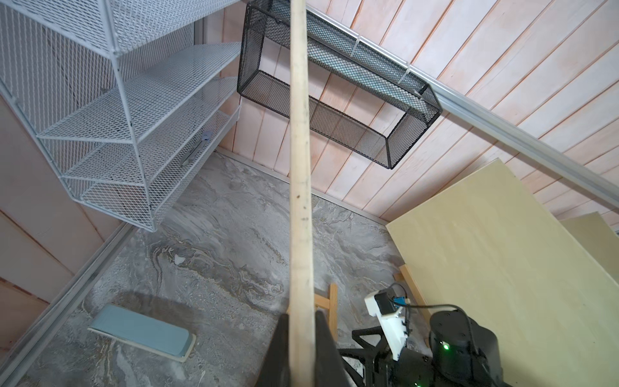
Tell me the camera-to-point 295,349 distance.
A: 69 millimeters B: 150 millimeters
A
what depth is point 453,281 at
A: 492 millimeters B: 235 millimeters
A
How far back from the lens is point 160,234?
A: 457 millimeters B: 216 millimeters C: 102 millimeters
A
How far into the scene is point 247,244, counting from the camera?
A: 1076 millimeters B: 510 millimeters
B
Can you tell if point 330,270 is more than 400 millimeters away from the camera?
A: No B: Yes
B
